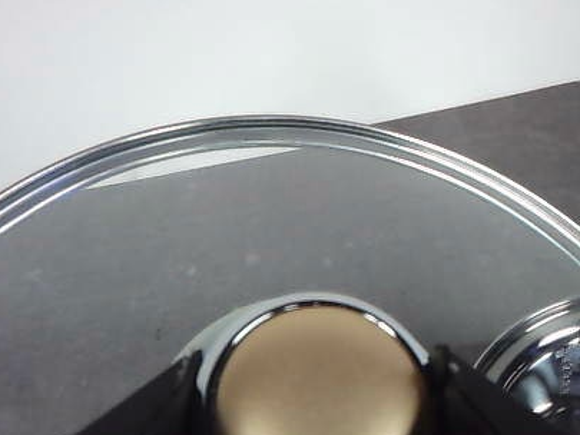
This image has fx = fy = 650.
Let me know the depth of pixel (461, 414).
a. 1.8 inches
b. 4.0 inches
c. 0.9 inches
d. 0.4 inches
b
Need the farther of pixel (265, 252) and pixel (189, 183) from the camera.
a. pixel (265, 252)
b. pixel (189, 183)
b
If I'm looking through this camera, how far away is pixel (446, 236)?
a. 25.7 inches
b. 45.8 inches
a
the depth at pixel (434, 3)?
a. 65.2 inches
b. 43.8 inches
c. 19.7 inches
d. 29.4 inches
d
